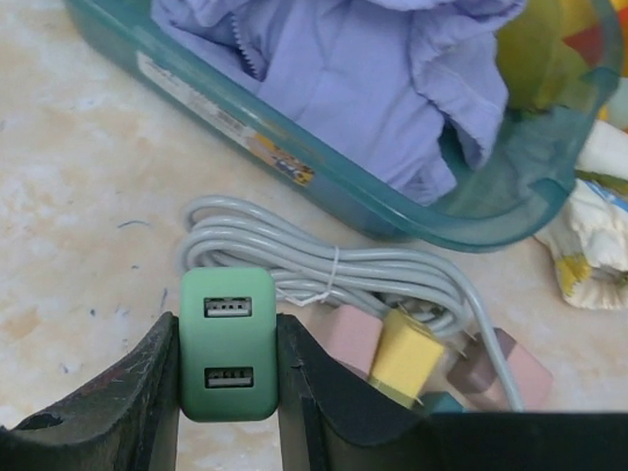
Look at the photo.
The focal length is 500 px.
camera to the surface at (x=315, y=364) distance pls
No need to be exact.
Looks like 10 centimetres.

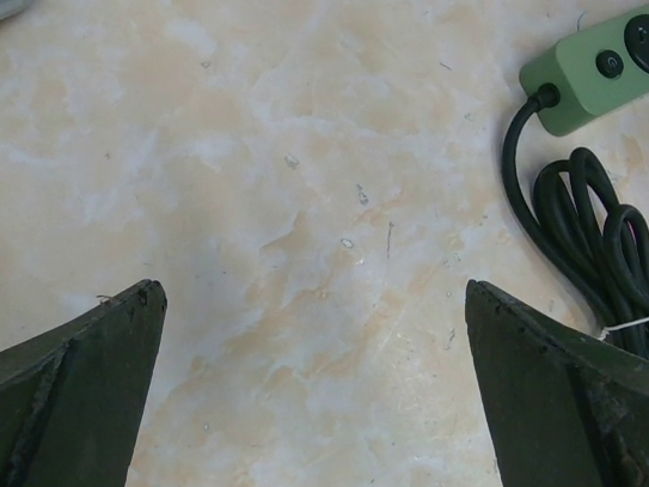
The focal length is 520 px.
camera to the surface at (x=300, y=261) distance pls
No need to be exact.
Looks like 24 centimetres.

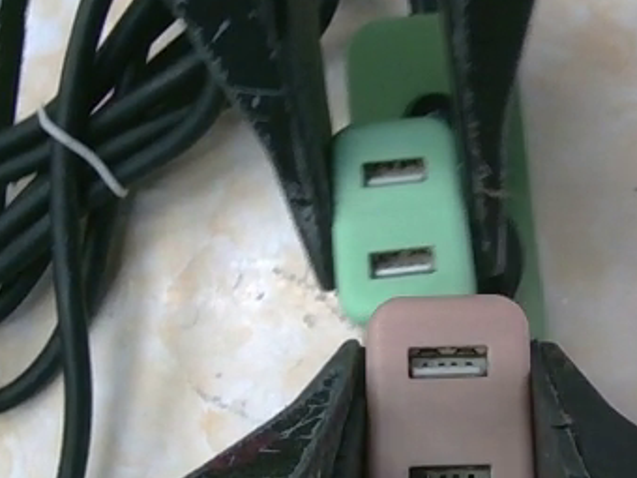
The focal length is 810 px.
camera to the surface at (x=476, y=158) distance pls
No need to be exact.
Looks like 14 centimetres.

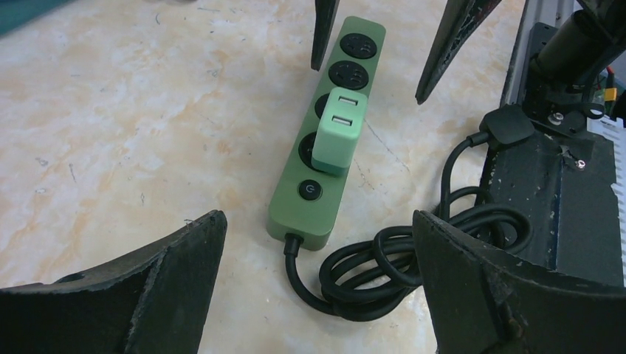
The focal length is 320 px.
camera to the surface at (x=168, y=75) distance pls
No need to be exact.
Looks like 29 centimetres.

